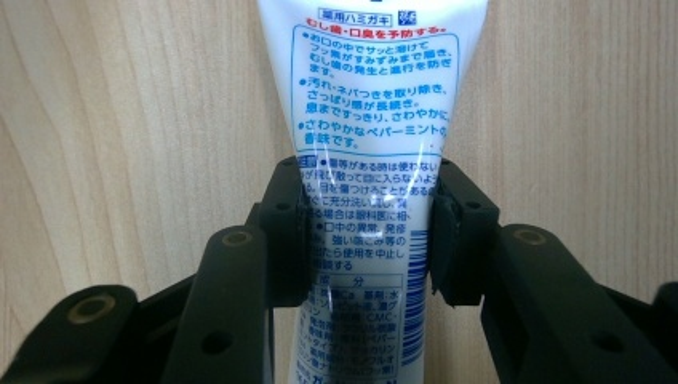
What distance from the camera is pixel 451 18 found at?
0.083m

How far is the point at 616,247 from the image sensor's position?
11.4 cm

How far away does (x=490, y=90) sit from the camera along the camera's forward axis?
112mm

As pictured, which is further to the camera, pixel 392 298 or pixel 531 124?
pixel 531 124

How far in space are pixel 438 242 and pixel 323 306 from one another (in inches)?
1.30

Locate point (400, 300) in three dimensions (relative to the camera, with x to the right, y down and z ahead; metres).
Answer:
(0.015, 0.027, 0.086)

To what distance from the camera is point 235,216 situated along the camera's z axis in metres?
0.120

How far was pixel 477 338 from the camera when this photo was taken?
0.390 feet

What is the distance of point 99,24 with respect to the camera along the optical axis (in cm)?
11.7

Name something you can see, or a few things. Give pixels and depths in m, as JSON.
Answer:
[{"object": "toothpaste tube", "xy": [371, 160], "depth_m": 0.085}]

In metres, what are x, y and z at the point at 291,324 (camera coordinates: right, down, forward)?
(-0.015, 0.041, 0.109)

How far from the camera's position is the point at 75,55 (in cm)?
11.8

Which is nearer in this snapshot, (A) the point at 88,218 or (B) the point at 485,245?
(B) the point at 485,245

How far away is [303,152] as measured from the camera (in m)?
0.087

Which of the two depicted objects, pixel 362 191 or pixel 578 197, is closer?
pixel 362 191

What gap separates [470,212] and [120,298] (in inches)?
2.79

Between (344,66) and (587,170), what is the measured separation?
8.8cm

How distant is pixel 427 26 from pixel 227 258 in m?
0.070
